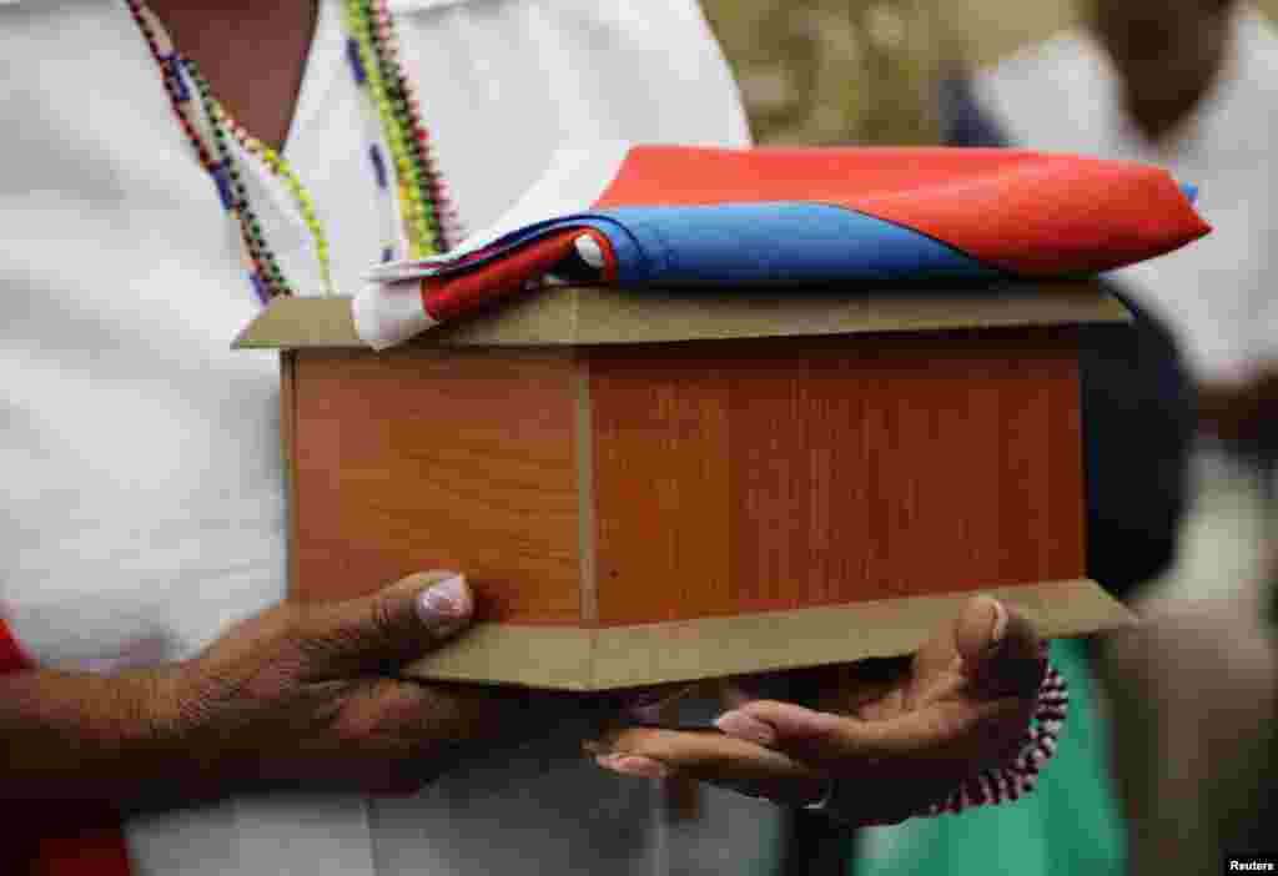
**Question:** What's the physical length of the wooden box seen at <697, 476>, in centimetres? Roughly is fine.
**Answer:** Probably 24 cm.

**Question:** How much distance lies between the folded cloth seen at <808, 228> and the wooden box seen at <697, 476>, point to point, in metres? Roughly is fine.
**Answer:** My estimate is 0.08 m.

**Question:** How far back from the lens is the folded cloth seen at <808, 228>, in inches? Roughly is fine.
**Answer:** Its depth is about 31 in.

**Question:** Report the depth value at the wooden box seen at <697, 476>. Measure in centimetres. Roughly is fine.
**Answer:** About 79 cm from the camera.

